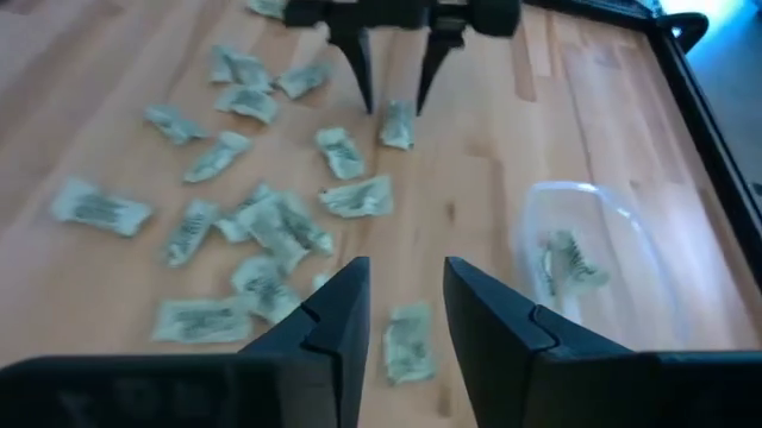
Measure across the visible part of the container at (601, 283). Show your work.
Physical size ≈ 13.9 cm
Edges: (520, 220), (676, 298)
Apparent size = √((676 - 520)² + (298 - 220)²) = 174 px
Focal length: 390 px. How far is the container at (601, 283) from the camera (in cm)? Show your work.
Depth = focal length · physical size / apparent size = 390 · 13.9 / 174 = 31.2 cm
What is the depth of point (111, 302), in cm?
24.2
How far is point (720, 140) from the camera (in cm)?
41.2
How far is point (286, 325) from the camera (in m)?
0.067
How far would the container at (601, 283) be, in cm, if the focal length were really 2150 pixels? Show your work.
Depth = focal length · physical size / apparent size = 2150 · 13.9 / 174 = 171.8 cm
